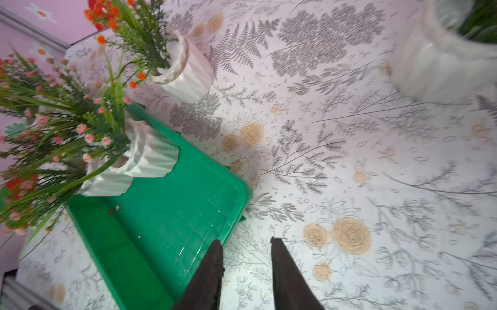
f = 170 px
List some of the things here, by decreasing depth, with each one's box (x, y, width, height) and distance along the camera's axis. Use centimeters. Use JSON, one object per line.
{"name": "green plastic tray", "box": [68, 103, 183, 207], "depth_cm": 33.0}
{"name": "white flower pot", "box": [78, 158, 56, 38], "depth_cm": 32.9}
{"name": "white flower pot", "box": [151, 31, 62, 72], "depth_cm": 28.7}
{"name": "white flower pot", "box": [109, 119, 70, 58], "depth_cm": 28.1}

